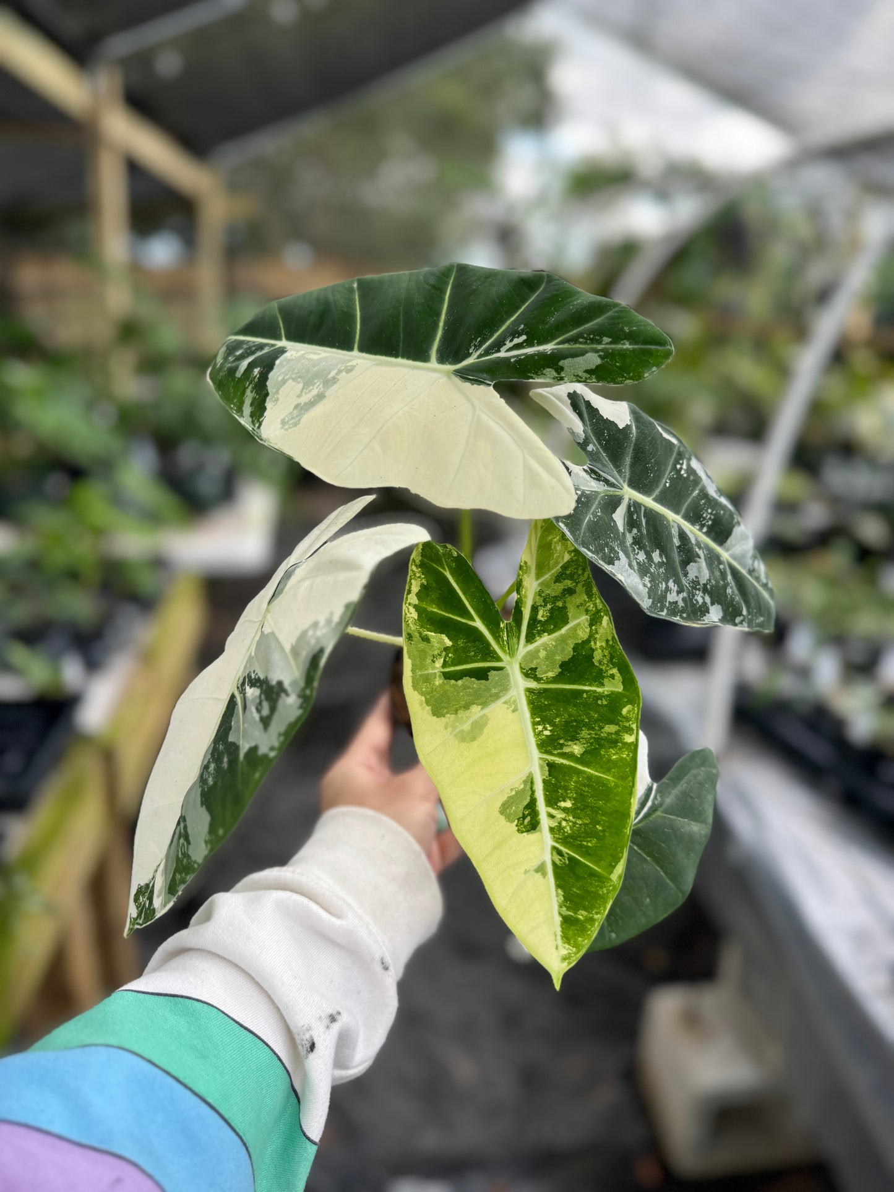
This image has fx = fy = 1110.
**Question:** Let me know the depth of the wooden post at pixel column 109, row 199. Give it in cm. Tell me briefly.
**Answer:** Roughly 362.3 centimeters.

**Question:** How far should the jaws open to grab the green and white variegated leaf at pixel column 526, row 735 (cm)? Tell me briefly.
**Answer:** About 12.0 centimeters.

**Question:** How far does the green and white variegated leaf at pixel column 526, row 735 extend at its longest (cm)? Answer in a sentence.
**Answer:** I'd put the green and white variegated leaf at pixel column 526, row 735 at 23.6 centimeters.

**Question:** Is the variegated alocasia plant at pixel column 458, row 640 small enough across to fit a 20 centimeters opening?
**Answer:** no

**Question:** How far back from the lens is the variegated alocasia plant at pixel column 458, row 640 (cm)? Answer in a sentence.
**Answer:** It's 63.0 centimeters away.

